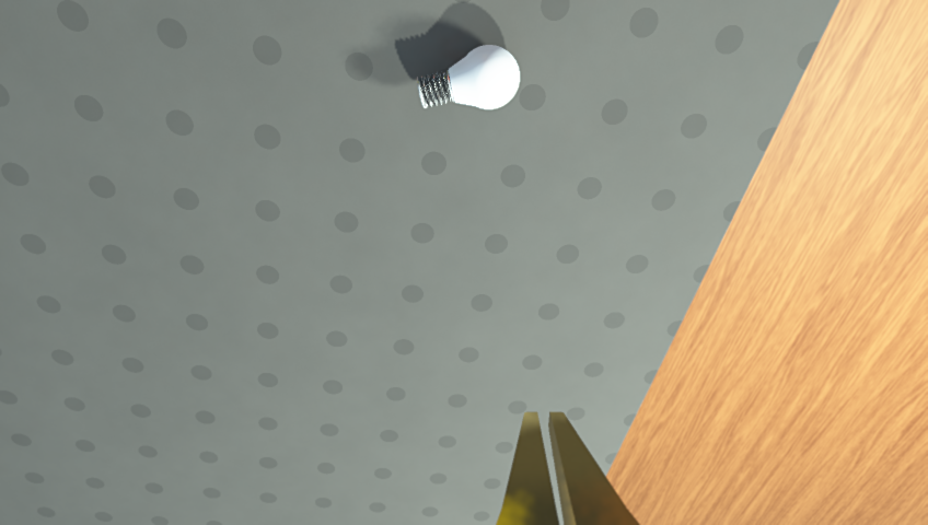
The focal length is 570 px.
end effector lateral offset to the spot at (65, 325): 11 inches to the left
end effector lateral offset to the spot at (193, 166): 7 inches to the left
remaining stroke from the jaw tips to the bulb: 8 inches
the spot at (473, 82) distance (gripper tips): 8 inches
